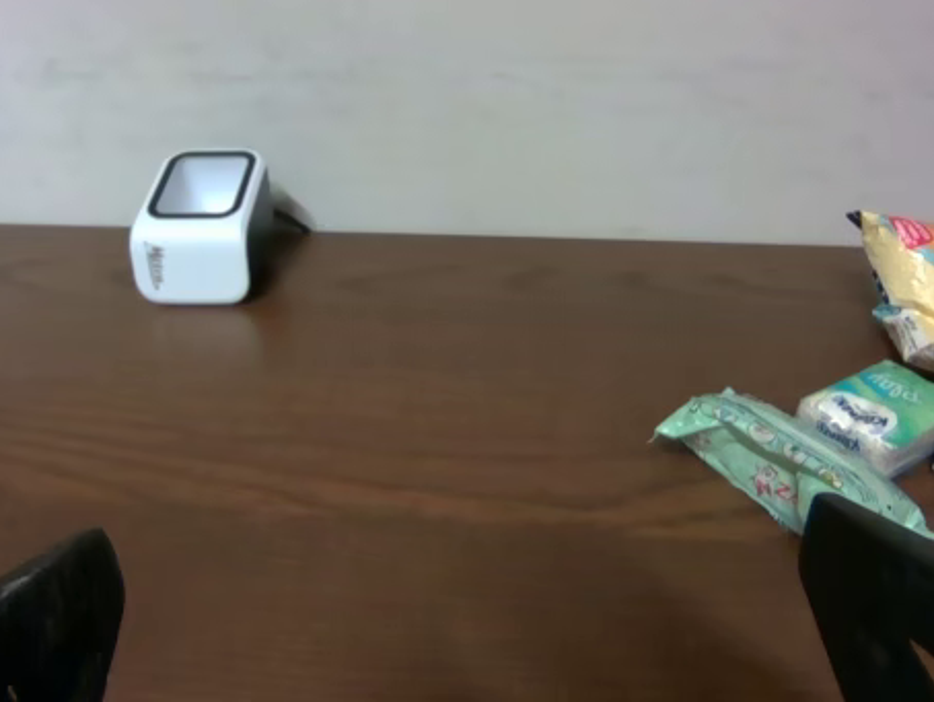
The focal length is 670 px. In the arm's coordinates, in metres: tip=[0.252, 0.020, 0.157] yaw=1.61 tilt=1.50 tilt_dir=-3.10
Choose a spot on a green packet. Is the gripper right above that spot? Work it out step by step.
Green packet: at (778, 455)
Going straight down, the gripper lands: below the picture
Error right in the picture ≈ 0.151 m
Error up in the picture ≈ 0.170 m
Picture right, in the arm's axes = (cos(yaw), sin(yaw)) = (cos(1.61), sin(1.61)) = (-0.039, 0.999)
Picture up, in the arm's axes = (-sin(yaw), cos(yaw)) = (-0.999, -0.039)
Move = error right × picture right + error up × picture up = 0.151 × (-0.039, 0.999) + 0.170 × (-0.999, -0.039) = (-0.176, 0.144) m
New position = tip + move = (0.252, 0.020) + (-0.176, 0.144) = (0.076, 0.164) m
Length of the move = √((-0.176)² + 0.144²) = 0.227 m
Lined up (within 0.02 m)? 0.227 ≥ 0.02, so no
